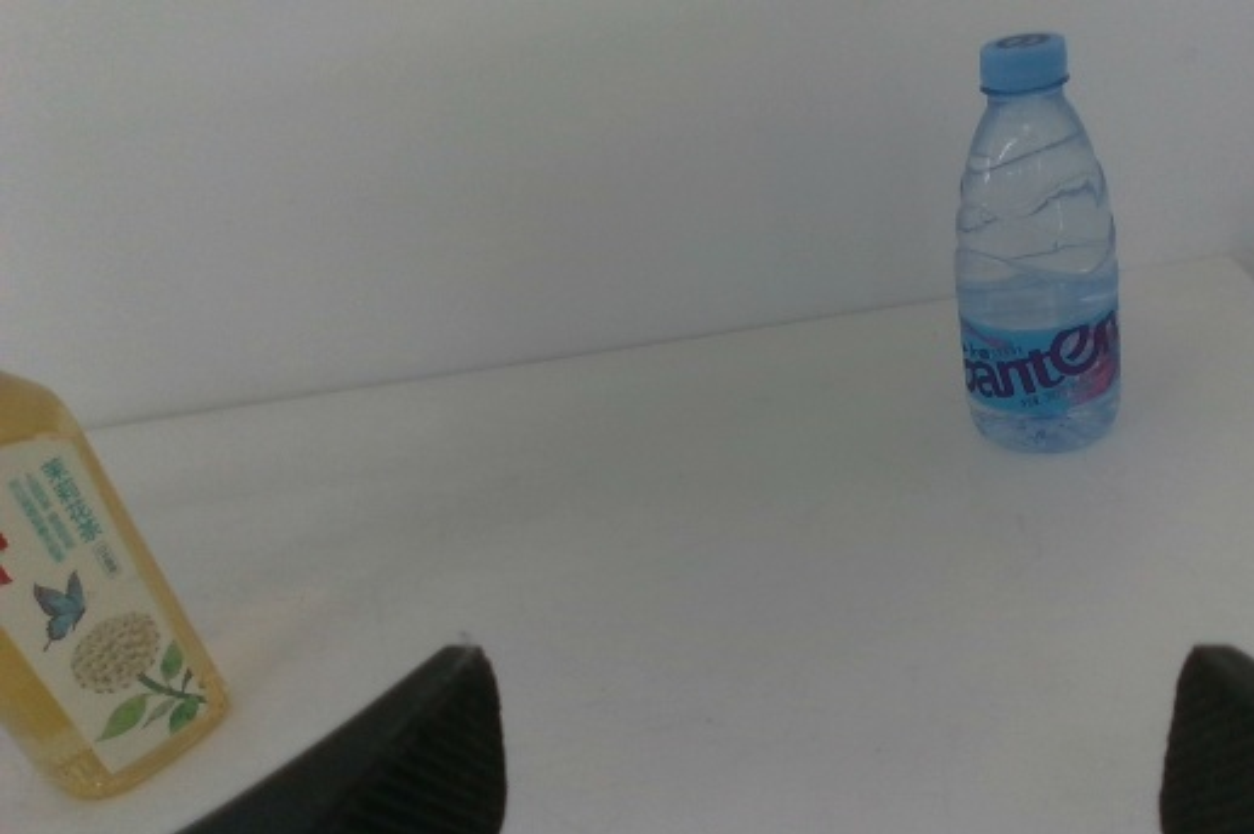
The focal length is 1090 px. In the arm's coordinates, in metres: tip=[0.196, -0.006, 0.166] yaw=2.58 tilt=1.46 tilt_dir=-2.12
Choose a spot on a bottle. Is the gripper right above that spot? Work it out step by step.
Bottle: pixel (1036, 275)
Going straight down, the gripper lands: below the picture
Offset right in the picture ~ 0.087 m
Offset up in the picture ~ 0.323 m
Picture right, in the arm's axes = (cos(yaw), sin(yaw)) = (cos(2.58), sin(2.58)) = (-0.846, 0.533)
Picture up, in the arm's axes = (-sin(yaw), cos(yaw)) = (-0.533, -0.846)
Move = offset right * picture right + offset up * picture up = 0.087 * (-0.846, 0.533) + 0.323 * (-0.533, -0.846) = (-0.246, -0.227) m
Target = tip + move = (0.196, -0.006) + (-0.246, -0.227) = (-0.050, -0.233) m
Distance to move = sqrt((-0.246)**2 + (-0.227)**2) = 0.335 m
Lined up (within 0.02 m)? 0.335 >= 0.02, so no
